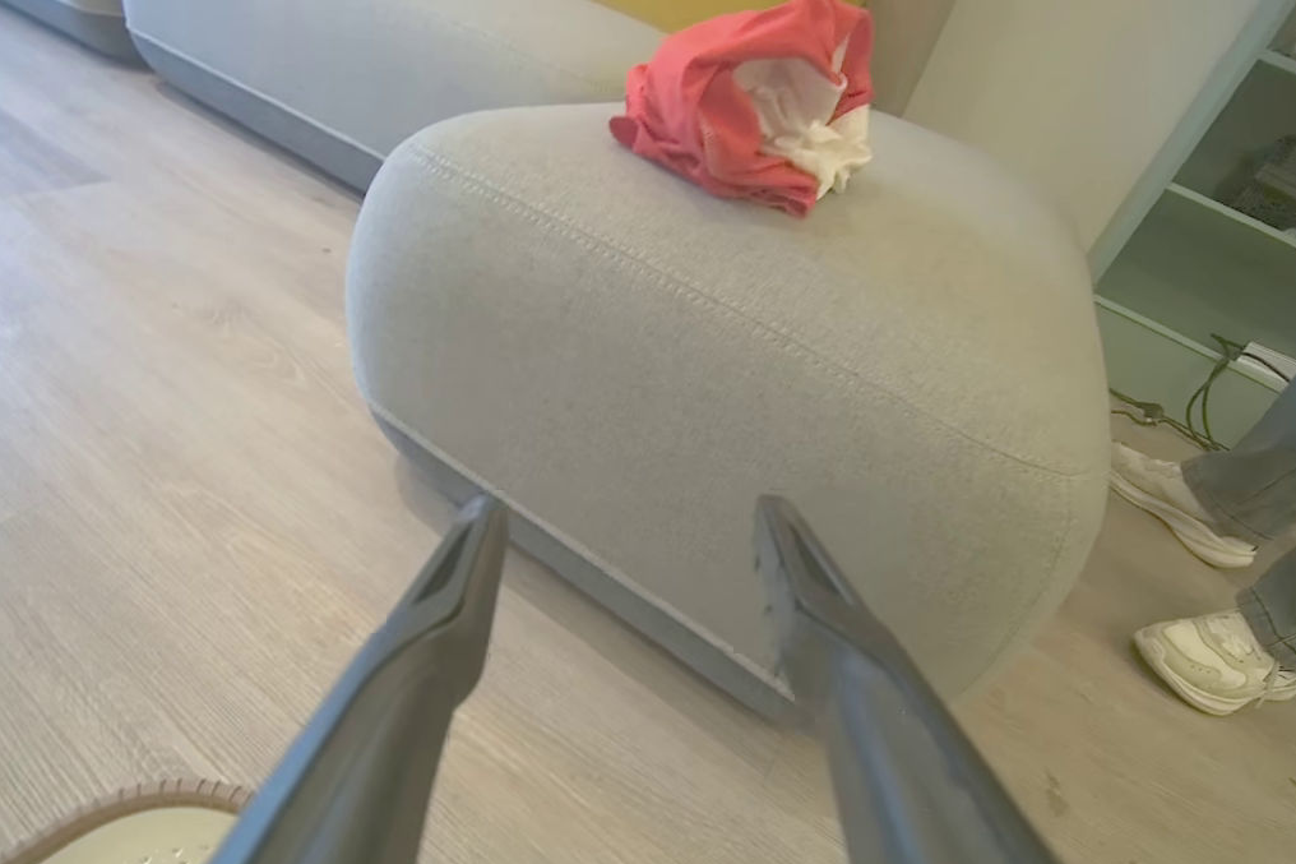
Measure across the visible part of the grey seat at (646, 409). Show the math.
Physical size ≈ 55.5 cm
Edge pixels: (365, 399), (1109, 428)
Apparent size = √((1109 - 365)² + (428 - 399)²) = 745 px
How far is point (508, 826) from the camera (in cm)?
43.8
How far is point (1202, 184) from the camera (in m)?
1.25
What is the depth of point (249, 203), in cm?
101.4
